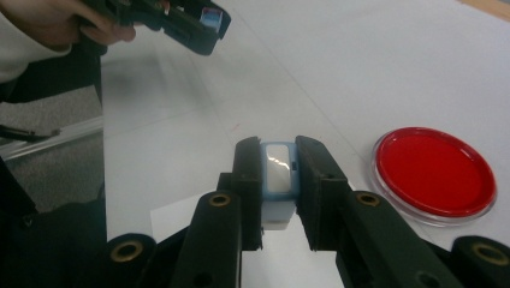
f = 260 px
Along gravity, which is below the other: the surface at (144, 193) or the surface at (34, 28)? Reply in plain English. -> It's the surface at (144, 193).
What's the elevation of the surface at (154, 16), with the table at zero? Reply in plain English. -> Its height is 9.2 cm.
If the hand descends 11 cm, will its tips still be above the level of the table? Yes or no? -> No.
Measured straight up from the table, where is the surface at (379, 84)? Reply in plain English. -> Its height is 0.0 cm.
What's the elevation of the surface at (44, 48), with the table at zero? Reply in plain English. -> It's 6.0 cm up.
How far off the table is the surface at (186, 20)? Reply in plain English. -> It's 8.8 cm up.
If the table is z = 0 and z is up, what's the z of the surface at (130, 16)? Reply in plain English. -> It's 9.6 cm up.
